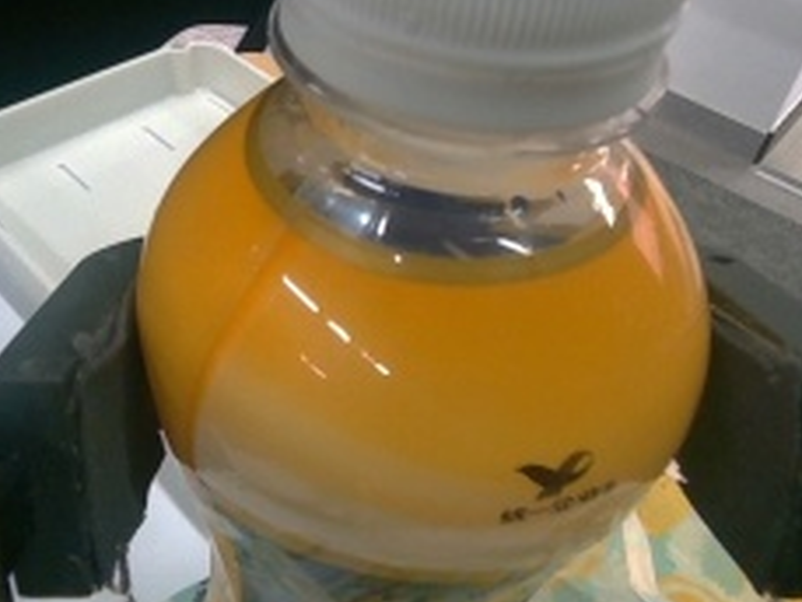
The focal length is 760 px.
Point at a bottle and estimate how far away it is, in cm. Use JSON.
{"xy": [422, 351], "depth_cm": 6.4}
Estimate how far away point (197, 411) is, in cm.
7.2
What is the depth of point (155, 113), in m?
0.529
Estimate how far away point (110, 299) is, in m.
0.082
